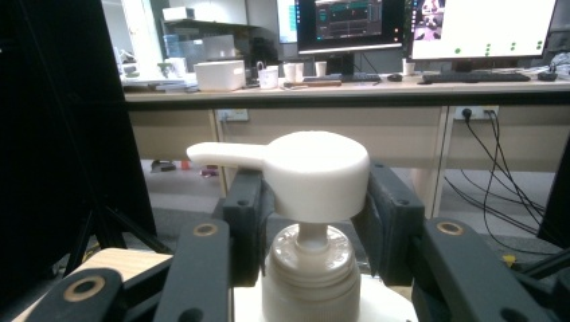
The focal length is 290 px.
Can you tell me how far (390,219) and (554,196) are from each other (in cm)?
144.2

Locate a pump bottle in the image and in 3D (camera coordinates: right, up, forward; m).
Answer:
(312, 267), at (0.009, -0.034, 0.092)

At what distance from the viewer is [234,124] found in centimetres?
155.4

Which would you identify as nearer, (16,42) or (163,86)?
(16,42)

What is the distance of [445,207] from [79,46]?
1.94 meters

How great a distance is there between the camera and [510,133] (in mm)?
1275

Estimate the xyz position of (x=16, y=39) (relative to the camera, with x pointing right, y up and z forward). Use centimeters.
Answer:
(-97.6, 44.3, 106.0)

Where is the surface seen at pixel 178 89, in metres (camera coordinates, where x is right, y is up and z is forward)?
(-0.591, 0.398, 1.618)

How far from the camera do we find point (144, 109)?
1133mm

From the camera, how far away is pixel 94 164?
129.4 cm

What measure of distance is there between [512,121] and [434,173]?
38.6 centimetres

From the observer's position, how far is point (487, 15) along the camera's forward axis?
139.3 centimetres

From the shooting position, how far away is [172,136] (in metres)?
1.73

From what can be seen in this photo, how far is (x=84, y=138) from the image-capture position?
1240 mm

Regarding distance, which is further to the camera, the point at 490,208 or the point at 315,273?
the point at 490,208

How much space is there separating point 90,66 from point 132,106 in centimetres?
21.9

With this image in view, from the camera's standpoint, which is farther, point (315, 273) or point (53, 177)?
point (53, 177)

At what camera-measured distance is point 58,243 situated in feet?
4.13
